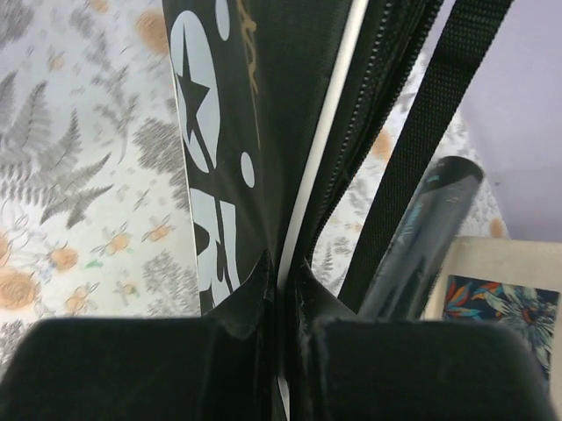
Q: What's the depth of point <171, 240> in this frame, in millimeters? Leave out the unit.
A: 321
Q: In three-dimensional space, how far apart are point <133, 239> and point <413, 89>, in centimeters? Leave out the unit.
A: 41.8
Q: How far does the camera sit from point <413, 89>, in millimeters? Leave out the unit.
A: 488
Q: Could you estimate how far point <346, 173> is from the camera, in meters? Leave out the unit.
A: 0.106
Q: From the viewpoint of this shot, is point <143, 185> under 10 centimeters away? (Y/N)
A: N
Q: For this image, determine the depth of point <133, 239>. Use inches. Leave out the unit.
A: 12.0
